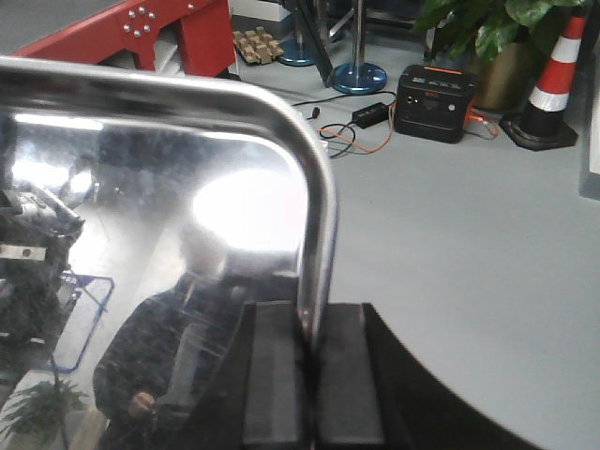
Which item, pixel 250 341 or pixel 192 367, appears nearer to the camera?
pixel 250 341

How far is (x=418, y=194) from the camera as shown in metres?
1.80

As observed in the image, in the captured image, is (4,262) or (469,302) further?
(469,302)

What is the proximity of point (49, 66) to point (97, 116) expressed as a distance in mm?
26

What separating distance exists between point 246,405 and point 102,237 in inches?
3.80

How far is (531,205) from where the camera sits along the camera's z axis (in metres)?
1.68

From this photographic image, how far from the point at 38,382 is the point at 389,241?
5.205 feet

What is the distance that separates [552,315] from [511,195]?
52.5 centimetres

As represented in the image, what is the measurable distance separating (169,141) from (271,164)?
4.0 cm

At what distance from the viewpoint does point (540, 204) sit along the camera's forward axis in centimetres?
169.8

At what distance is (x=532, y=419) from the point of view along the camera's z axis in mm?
1118

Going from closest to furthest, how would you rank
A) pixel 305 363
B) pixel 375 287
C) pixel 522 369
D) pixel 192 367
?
pixel 305 363 < pixel 192 367 < pixel 522 369 < pixel 375 287

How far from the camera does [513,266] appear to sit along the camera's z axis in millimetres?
1446

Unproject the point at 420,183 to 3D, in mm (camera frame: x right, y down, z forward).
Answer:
(476, -107, 1838)

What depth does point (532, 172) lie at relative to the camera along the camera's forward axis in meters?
1.79

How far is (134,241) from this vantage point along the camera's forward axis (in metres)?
0.16

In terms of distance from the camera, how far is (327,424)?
0.296 ft

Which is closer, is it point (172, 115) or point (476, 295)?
point (172, 115)

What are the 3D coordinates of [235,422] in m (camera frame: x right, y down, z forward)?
(-0.012, 0.038, 0.084)

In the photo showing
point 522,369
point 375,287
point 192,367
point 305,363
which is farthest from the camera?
point 375,287

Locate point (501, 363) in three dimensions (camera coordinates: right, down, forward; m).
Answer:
(0.531, 0.406, 1.235)

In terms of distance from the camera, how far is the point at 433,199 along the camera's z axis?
1.78 metres

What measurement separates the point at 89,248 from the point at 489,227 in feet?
5.32
